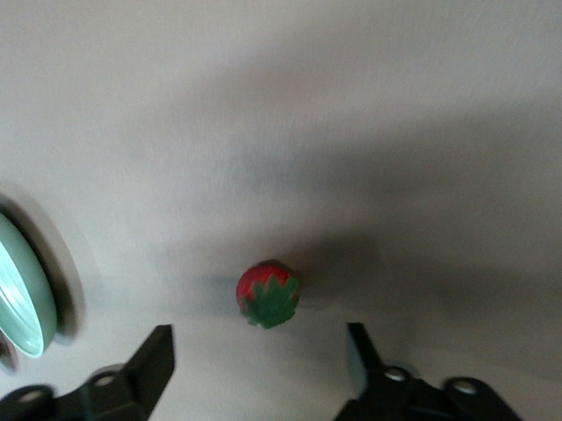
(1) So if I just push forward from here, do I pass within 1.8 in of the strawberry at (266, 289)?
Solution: Yes.
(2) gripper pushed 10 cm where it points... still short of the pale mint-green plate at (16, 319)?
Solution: Yes.
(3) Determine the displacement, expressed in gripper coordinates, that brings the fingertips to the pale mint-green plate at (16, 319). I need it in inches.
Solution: 12.1 in to the left / 3.8 in down / 9.1 in forward.
